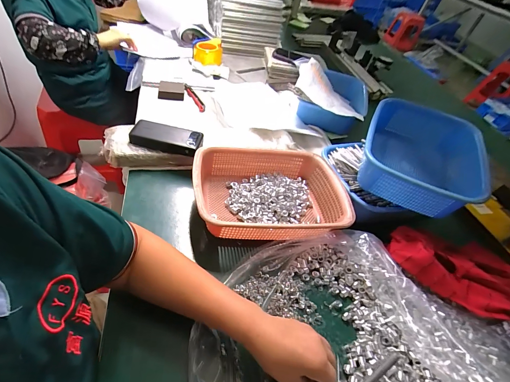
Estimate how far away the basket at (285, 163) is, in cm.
51.6
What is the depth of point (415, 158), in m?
0.486
